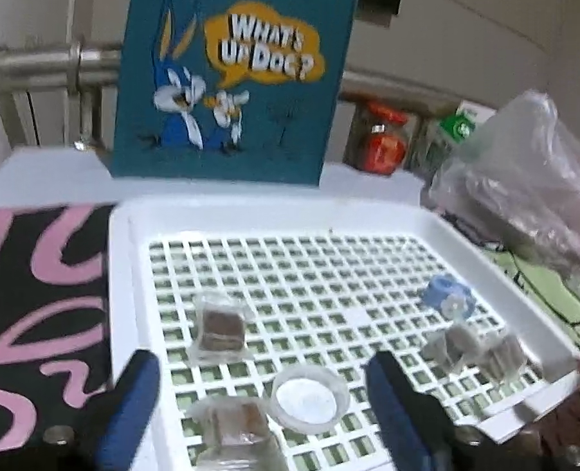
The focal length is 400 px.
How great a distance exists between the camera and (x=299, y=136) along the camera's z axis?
476mm

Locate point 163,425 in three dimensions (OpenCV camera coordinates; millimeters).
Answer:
(-59, 90, 164)

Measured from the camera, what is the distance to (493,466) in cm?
6.2

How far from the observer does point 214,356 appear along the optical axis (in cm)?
20.0

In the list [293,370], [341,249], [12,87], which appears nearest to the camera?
[293,370]

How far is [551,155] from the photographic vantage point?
1.301ft

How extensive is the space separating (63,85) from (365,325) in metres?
0.444

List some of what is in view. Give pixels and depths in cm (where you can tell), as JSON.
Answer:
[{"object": "blue clip", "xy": [445, 298], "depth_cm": 28.8}, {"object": "clear round lid", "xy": [308, 398]}, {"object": "brown block", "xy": [236, 433], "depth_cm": 15.5}]

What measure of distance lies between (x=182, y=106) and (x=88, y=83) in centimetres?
14.4

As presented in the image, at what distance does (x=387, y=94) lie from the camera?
601mm

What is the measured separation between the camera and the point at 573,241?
1.363 ft

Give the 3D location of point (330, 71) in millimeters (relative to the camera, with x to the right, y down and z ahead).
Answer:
(50, -198, 447)

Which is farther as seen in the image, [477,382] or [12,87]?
[12,87]

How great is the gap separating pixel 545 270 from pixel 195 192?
1.447ft

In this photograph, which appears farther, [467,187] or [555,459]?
[467,187]

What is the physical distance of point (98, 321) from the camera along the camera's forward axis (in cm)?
22.5

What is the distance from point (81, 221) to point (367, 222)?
0.268 metres

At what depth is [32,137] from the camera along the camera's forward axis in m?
0.558
